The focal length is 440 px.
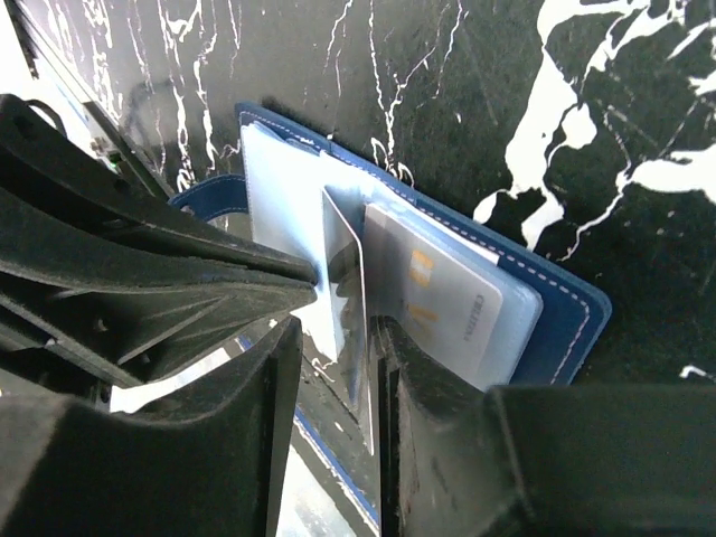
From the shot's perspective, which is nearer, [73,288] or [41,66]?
[73,288]

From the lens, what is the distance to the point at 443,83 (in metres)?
0.112

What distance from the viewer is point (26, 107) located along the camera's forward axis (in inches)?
5.12

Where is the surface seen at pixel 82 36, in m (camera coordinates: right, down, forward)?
(-0.218, -0.186, 0.343)

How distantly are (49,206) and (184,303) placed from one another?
2.08 inches

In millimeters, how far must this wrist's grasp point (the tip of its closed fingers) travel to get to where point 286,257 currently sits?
45

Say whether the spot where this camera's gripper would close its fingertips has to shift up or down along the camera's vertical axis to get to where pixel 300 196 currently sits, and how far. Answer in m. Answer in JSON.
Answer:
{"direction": "up", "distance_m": 0.046}

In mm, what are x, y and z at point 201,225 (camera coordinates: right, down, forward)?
(-59, -18, 166)

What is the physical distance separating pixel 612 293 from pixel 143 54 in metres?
0.278

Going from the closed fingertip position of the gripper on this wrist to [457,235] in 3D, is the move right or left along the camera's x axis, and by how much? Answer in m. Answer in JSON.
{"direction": "right", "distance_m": 0.035}

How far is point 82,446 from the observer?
3.1cm

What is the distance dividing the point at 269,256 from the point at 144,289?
0.051 m

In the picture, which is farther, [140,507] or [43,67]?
[43,67]

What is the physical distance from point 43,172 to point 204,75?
108 mm

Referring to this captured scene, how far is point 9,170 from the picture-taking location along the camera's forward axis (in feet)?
0.410

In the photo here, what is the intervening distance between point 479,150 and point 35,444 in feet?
0.350

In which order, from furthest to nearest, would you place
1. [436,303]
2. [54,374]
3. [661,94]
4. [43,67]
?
[43,67] > [54,374] > [436,303] > [661,94]

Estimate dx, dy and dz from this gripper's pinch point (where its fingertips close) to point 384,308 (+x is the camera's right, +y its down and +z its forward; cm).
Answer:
(1.7, -0.4, 0.7)

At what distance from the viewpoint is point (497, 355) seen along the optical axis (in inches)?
4.75

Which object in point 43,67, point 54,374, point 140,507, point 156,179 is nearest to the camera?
point 140,507

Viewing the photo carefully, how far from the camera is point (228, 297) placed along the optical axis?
0.167 metres

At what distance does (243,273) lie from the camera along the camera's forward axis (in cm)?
16.5

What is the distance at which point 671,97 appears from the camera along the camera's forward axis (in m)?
0.078

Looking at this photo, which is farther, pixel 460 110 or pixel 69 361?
pixel 69 361

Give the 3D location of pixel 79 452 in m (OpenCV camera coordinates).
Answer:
(-0.020, 0.013, 0.031)

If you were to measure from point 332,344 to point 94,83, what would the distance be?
0.336 m

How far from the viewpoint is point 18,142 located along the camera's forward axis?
0.124 metres
